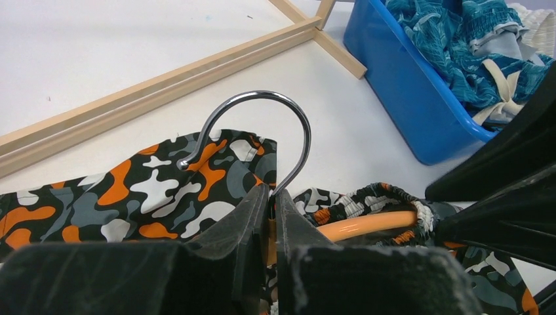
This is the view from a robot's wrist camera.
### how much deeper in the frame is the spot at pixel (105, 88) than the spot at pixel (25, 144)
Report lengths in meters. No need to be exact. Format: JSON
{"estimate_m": 0.10}

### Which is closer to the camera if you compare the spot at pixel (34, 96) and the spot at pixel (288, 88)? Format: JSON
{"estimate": "spot at pixel (34, 96)"}

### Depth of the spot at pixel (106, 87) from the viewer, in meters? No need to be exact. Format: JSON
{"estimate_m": 0.39}

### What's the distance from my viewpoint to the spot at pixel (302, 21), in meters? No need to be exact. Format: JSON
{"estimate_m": 0.54}

